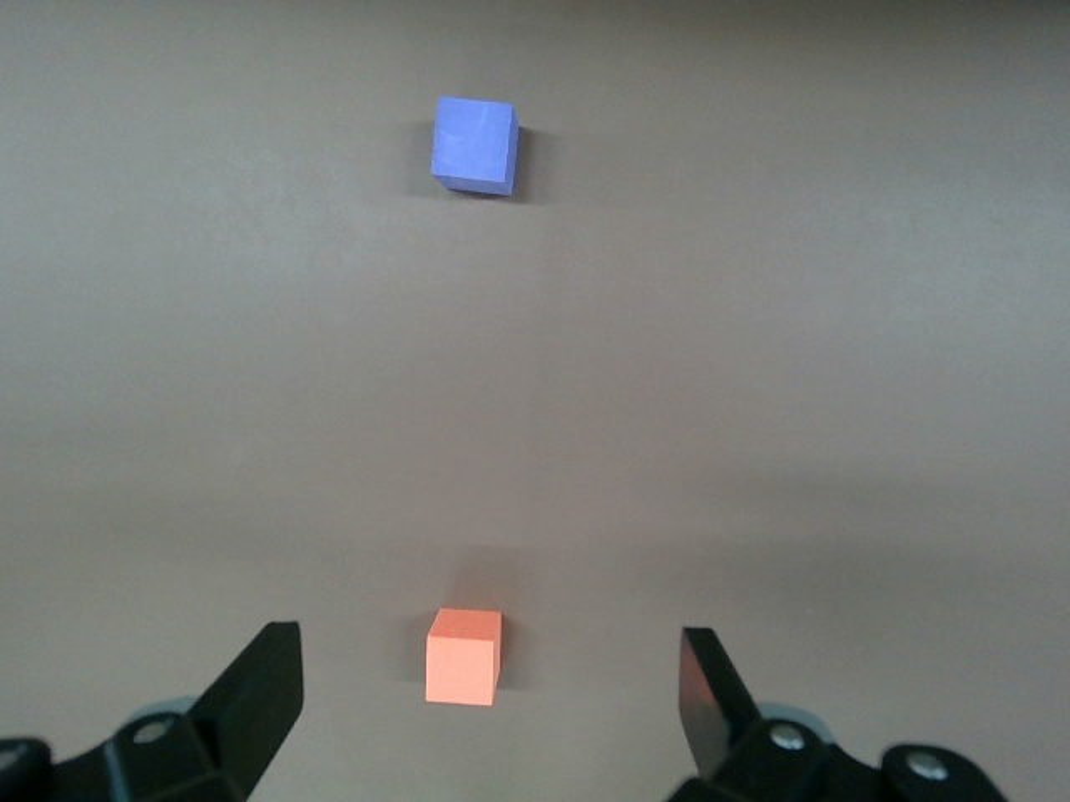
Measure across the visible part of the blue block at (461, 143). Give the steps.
Real size ≈ 6.4 cm
Opposite edges: (433, 141), (514, 149)
Apparent size = √((514 − 433)² + (149 − 141)²) = 81 px
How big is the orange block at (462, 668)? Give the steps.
Real size ≈ 8.0 cm
Opposite edges: (460, 702), (466, 611)
Apparent size = √((466 − 460)² + (702 − 611)²) = 91 px
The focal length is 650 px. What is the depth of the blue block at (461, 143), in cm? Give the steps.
Depth = focal length × real size ÷ apparent size = 650 × 6.4 ÷ 81 = 51.4 cm
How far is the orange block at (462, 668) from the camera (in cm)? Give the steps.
Depth = focal length × real size ÷ apparent size = 650 × 8.0 ÷ 91 = 57.1 cm
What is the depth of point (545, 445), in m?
0.598
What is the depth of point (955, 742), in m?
0.623
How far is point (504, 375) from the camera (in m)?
0.590
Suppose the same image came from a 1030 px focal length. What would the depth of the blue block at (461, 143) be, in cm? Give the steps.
Depth = focal length × real size ÷ apparent size = 1030 × 6.4 ÷ 81 = 81.4 cm
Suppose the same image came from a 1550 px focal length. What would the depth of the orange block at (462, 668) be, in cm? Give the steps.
Depth = focal length × real size ÷ apparent size = 1550 × 8.0 ÷ 91 = 136.3 cm
